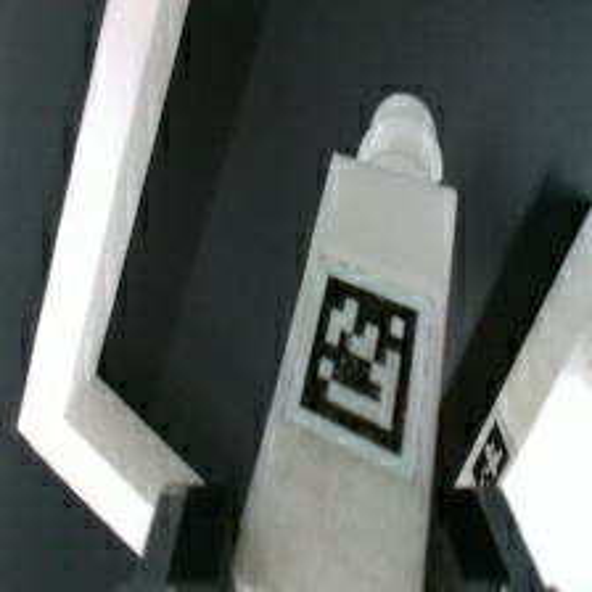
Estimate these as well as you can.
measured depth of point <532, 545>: 22.0 centimetres
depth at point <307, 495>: 7.7 centimetres
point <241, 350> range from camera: 22.5 centimetres
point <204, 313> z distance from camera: 22.3 centimetres
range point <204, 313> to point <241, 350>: 2.3 centimetres
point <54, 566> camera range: 27.0 centimetres
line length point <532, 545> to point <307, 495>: 19.5 centimetres
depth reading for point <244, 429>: 23.3 centimetres
